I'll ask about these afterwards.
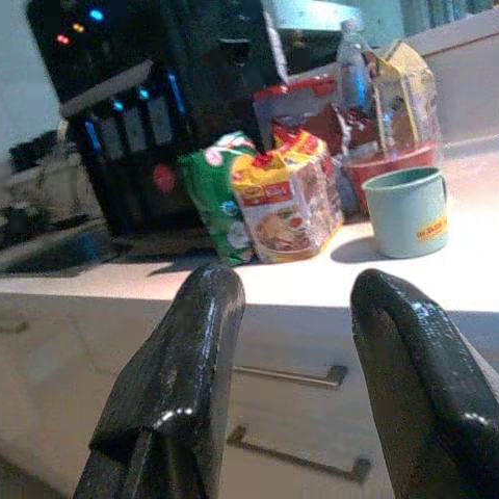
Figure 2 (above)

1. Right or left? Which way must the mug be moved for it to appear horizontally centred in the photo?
left
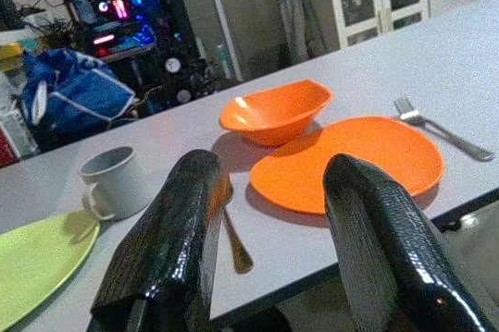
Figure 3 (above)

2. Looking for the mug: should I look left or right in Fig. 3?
left
